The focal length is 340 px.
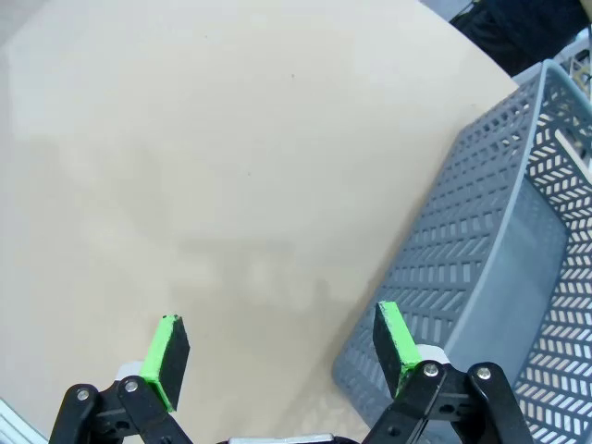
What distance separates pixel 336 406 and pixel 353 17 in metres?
0.366

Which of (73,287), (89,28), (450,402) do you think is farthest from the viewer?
(89,28)

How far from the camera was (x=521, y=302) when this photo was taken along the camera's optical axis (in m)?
0.291

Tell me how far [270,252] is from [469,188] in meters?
0.153

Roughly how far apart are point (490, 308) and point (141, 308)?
309 millimetres

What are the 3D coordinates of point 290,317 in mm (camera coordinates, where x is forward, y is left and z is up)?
(248, 4, -65)

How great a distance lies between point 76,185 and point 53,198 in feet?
0.079

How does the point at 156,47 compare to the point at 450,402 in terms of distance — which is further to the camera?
the point at 156,47

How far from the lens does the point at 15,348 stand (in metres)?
0.199

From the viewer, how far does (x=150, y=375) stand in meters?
0.095

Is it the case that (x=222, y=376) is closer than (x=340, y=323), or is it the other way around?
(x=222, y=376)

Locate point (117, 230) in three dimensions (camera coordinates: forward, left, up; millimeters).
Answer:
(230, 134, 0)

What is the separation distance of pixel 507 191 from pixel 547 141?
16.4 cm

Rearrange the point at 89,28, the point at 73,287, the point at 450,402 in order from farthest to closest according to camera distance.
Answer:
the point at 89,28
the point at 73,287
the point at 450,402

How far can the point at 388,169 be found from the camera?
0.278 m

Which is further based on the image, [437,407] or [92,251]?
[92,251]

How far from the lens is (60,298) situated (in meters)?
0.215

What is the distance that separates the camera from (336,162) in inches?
10.60

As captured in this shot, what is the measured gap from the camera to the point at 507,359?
0.924ft

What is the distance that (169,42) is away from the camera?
0.253 meters

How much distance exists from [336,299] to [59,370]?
0.770 feet

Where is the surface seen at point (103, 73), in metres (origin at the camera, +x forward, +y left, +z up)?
(0.238, 0.169, 0.138)

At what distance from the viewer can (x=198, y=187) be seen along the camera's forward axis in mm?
245
